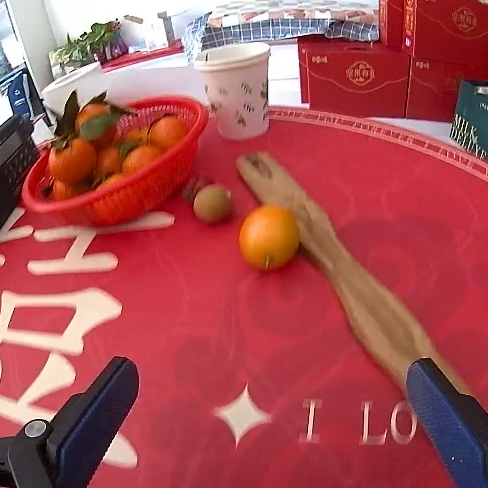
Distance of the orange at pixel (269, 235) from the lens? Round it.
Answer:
17 centimetres
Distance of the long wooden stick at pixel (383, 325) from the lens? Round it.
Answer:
15 centimetres
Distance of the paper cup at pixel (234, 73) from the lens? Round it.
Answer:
24 centimetres
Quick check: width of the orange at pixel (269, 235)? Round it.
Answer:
3 centimetres
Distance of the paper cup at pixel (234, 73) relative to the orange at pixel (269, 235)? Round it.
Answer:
17 centimetres
